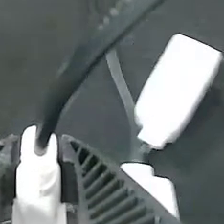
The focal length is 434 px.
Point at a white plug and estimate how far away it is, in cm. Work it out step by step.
Pixel: (36, 209)
Edges: (15, 190), (60, 190)
Span in the image = 60 − 15 = 45 px
Actual span ≈ 1.2 cm
Depth = focal length × actual span / span in the image = 434 × 1.2 / 45 = 11.6 cm
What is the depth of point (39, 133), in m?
0.11
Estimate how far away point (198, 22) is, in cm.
25.9
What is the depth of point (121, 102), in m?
0.23
